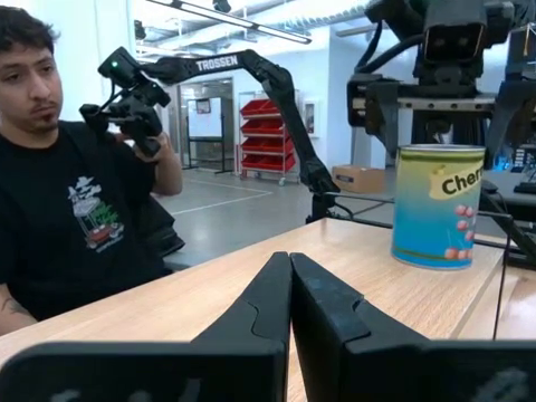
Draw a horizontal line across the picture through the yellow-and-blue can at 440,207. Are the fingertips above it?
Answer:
No
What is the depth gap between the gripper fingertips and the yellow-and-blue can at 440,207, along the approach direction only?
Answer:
16 cm
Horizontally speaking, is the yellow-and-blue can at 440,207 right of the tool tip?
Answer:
Yes
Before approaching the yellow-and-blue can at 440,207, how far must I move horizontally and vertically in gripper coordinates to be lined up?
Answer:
Right: 13 cm, down: 5 cm
